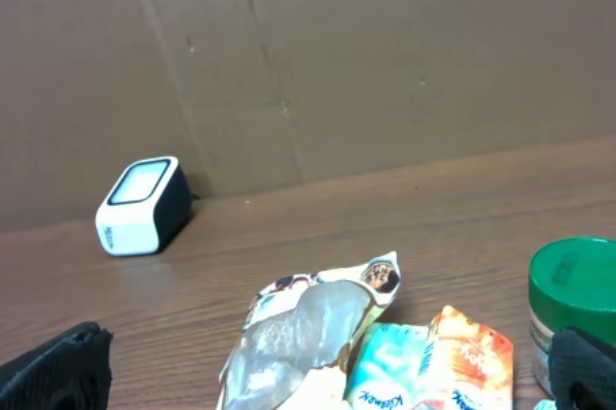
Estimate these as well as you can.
**I'd like to know the vertical offset, gripper frame, from my fingers' line to the teal packet at (x=381, y=386).
a) 0.16 m up b) 0.16 m down**
b

**Must the end effector translate rightward to align with the teal packet at (x=381, y=386)?
a) No b) Yes**
b

**By how much should the gripper move forward to bring its tips level with the teal packet at (x=381, y=386)?
a) 0.06 m b) 0.13 m**
b

